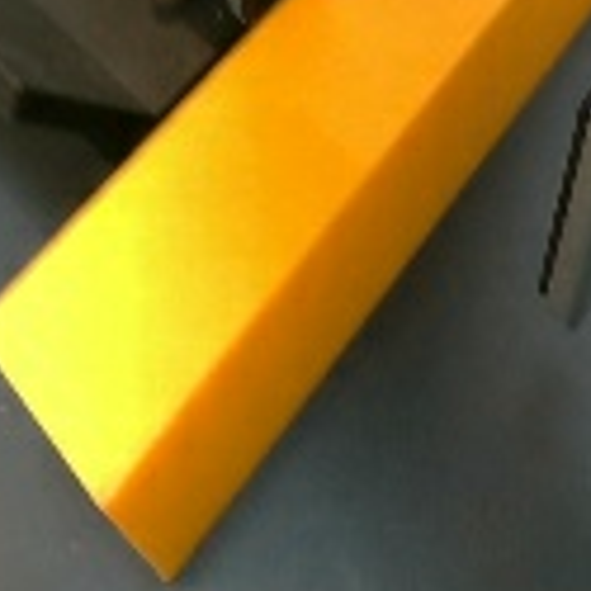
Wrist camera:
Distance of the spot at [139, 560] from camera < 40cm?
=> yes
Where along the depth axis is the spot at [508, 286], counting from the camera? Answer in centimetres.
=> About 16.3cm.
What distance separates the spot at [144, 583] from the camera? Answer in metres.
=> The spot at [144, 583] sits about 0.150m away.
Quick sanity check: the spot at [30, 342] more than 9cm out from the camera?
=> yes
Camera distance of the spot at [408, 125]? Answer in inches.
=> The depth is 5.5in.
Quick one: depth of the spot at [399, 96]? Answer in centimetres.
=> About 14.1cm from the camera.
